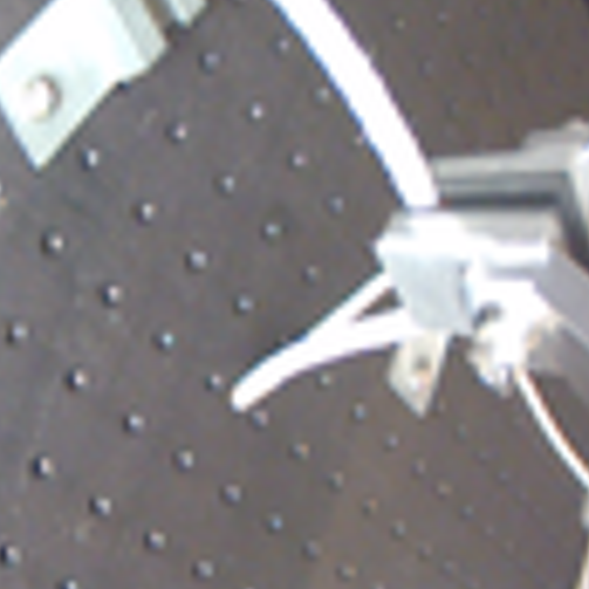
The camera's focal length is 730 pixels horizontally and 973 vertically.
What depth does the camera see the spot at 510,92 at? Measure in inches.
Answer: Depth: 15.2 inches.
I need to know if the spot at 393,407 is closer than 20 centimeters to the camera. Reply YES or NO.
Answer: NO
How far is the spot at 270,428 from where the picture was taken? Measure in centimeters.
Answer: 29.3 centimeters, roughly.
